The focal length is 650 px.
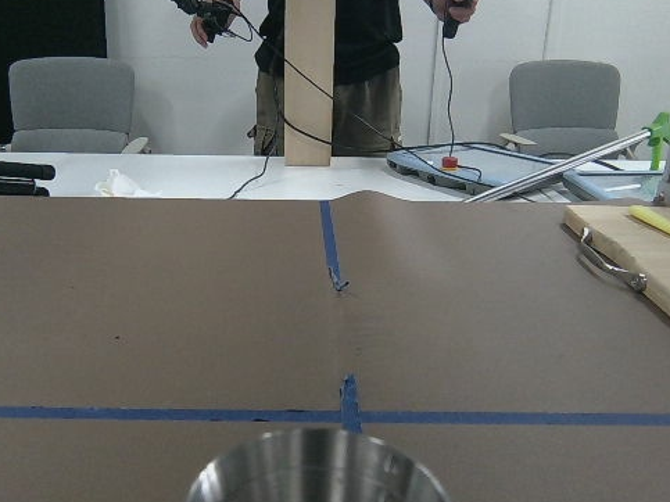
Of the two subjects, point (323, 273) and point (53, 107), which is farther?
point (53, 107)

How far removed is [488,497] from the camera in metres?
0.29

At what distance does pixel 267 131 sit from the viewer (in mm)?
1681

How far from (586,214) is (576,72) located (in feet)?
6.57

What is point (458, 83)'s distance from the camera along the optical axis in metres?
2.56

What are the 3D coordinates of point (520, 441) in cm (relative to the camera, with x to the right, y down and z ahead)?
(9.2, 9.5, 32.7)

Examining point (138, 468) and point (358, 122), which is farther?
point (358, 122)

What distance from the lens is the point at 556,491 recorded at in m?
0.29

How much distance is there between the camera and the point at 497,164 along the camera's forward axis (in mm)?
1219

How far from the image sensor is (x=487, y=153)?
130.7cm

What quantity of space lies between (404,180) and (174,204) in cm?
61.3

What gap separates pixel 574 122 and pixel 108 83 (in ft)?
5.59

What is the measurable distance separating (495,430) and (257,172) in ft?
3.21

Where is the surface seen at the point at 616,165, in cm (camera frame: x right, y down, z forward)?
(58.2, -17.7, 137.2)

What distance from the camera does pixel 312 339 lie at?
1.368 ft

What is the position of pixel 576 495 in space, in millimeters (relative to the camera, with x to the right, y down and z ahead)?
(107, 109, 293)

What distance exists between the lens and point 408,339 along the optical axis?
1.385 ft

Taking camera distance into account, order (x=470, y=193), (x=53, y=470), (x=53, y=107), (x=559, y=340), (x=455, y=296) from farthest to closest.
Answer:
(x=53, y=107), (x=470, y=193), (x=455, y=296), (x=559, y=340), (x=53, y=470)

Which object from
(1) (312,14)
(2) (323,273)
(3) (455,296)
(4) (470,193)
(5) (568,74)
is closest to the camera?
(3) (455,296)

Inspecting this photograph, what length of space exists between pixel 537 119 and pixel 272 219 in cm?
202.7

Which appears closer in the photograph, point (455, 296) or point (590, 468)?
point (590, 468)

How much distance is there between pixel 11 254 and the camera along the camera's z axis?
0.53 metres

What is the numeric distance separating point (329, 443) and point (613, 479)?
21.7 cm
